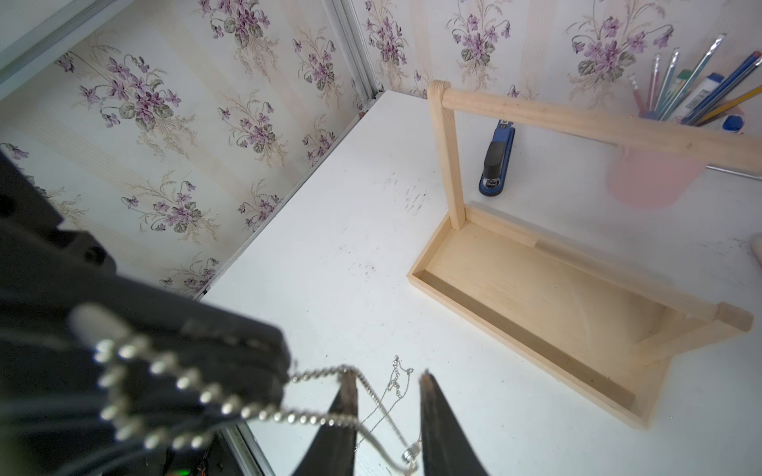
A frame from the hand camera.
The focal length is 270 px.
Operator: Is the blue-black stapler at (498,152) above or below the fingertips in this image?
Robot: above
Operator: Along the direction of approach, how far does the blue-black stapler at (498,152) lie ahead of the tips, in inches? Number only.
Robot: 15.7
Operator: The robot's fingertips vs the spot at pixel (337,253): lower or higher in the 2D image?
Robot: lower
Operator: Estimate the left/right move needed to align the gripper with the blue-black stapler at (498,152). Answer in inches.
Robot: right by 7.5
